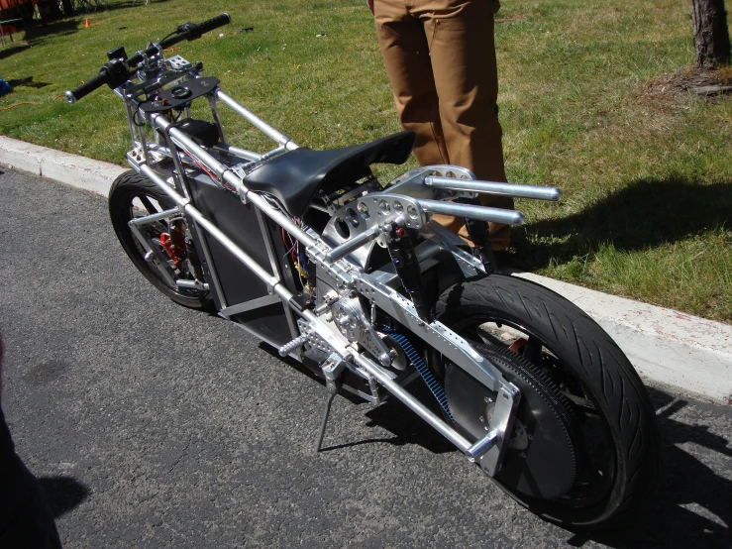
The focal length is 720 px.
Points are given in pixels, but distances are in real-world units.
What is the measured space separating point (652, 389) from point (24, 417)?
2.84 metres

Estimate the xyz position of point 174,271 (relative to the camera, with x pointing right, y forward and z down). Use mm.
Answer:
(-1066, 4016, -19)

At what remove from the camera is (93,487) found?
2945mm

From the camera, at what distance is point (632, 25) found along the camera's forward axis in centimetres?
730

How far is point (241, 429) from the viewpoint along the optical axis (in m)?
3.14

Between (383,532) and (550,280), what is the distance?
1543 millimetres

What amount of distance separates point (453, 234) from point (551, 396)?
2.41 feet

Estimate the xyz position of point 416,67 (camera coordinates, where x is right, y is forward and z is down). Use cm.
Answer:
(27, 382, -110)

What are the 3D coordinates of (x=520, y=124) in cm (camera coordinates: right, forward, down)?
(112, 523, -109)

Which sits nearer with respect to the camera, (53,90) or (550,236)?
(550,236)

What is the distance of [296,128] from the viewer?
5.96 m

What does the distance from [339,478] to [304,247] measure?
912mm

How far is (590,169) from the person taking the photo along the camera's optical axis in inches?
174

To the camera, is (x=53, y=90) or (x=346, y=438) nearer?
(x=346, y=438)

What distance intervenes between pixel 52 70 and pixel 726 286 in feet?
34.0

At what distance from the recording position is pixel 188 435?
10.3 feet

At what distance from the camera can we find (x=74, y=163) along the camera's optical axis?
6.18m

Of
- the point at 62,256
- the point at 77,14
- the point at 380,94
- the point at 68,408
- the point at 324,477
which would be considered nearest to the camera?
the point at 324,477

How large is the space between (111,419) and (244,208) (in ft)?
3.92

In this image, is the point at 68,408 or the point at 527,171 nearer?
the point at 68,408

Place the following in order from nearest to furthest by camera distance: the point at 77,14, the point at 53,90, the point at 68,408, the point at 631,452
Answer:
the point at 631,452 < the point at 68,408 < the point at 53,90 < the point at 77,14

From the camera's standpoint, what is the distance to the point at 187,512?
275cm

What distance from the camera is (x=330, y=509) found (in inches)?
105
